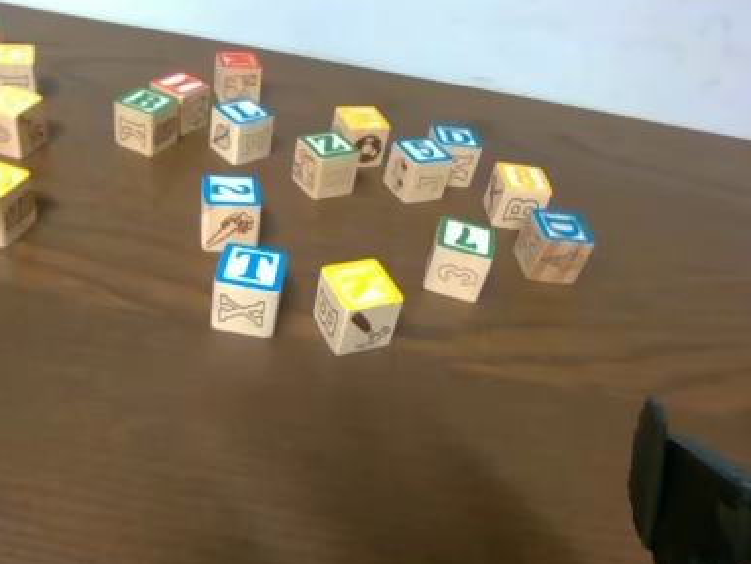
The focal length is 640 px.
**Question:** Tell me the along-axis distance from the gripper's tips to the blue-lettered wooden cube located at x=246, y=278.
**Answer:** roughly 182mm

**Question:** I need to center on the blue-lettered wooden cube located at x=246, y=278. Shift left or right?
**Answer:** left

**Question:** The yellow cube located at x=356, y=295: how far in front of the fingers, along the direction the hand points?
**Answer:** roughly 181mm

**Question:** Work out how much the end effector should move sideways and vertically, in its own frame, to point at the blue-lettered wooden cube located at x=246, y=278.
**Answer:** left 27mm, down 51mm

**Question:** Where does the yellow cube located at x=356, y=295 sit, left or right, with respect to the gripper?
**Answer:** right

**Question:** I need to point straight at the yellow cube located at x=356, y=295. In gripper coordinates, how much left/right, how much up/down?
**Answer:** right 22mm, down 59mm

